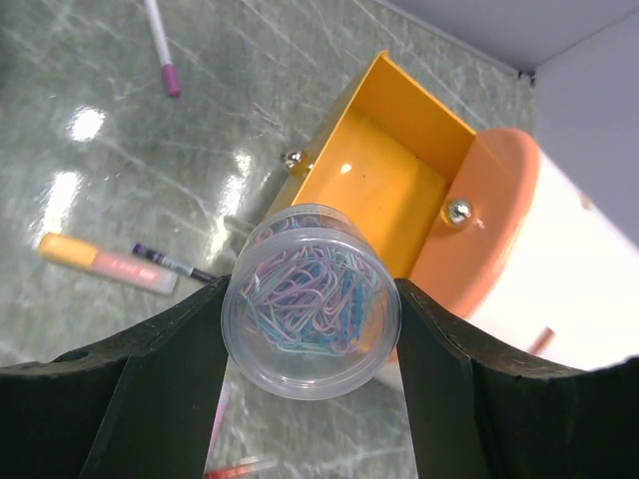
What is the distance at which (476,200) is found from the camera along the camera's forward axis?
281 mm

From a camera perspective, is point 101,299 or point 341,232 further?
point 101,299

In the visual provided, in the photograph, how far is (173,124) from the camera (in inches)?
16.24

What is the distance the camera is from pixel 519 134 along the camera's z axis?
0.29 m

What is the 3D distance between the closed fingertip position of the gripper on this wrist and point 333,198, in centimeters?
22.0

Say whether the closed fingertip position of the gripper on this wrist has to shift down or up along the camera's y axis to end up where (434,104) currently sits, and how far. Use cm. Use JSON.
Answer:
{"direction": "up", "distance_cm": 13.2}

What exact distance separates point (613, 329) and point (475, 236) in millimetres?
116

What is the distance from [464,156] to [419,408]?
0.31 meters

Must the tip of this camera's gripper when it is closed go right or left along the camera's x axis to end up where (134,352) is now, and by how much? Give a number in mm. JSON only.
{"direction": "left", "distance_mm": 33}

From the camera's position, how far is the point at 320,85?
492mm

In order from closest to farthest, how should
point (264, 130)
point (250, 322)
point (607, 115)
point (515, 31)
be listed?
point (250, 322) → point (264, 130) → point (607, 115) → point (515, 31)

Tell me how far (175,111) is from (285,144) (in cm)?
12.3

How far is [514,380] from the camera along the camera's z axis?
0.172 feet

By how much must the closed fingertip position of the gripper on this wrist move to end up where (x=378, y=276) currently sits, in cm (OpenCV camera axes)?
(2.2, -0.6, -2.2)

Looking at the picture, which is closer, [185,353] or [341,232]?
[185,353]

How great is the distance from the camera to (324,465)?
42.3cm

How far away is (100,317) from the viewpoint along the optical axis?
1.179ft

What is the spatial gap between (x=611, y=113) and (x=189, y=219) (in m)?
0.58

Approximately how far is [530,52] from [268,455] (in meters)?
0.72

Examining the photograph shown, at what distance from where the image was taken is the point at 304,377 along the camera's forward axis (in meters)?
0.13

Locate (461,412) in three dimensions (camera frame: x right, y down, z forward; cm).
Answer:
(2.5, 3.3, 7.3)

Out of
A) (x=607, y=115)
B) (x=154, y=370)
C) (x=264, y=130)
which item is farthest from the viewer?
(x=607, y=115)

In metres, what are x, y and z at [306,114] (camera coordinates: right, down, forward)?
(-0.026, -0.150, 0.478)

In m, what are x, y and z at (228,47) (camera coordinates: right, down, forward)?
(-0.114, -0.219, 0.450)

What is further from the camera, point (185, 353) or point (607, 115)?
point (607, 115)

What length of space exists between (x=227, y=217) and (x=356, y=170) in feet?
0.49

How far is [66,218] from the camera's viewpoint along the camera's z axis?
36.1 cm
